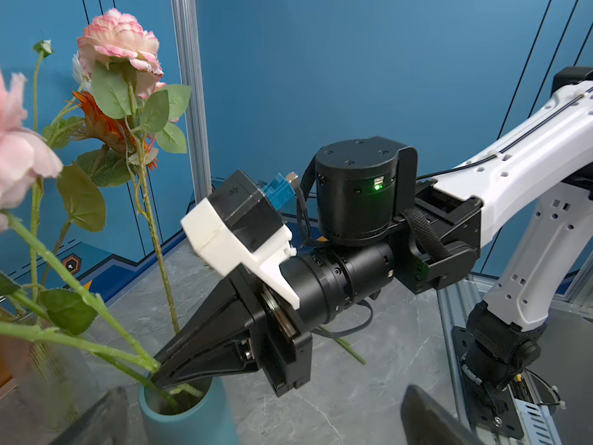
Query: From the tips of the fingers, how far is it to the green flower stem near x=152, y=364 in centimeters? A rough figure will do.
Result: 13 cm
Query: the pink flower near x=116, y=39 less than 18 cm from the end effector fingertips
Answer yes or no.
Result: No
Query: Relative to the TCP, is the blue vase off to the right? Answer yes or no.
Result: No
Query: In the direction the fingers point, how far is the blue vase ahead of the jaws in centimeters? A rough figure will do.
Result: 9 cm
